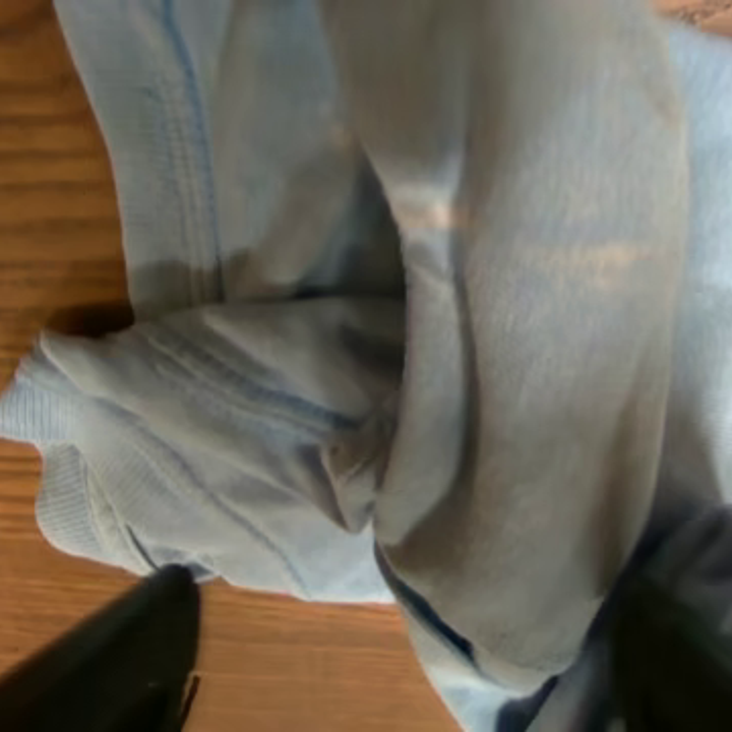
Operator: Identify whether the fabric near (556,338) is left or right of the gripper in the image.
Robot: Right, I think.
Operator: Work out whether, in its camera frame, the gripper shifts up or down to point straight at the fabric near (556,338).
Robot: Up, as the camera sees it.
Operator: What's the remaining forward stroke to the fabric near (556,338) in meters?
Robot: Roughly 0.008 m ahead of the tips.
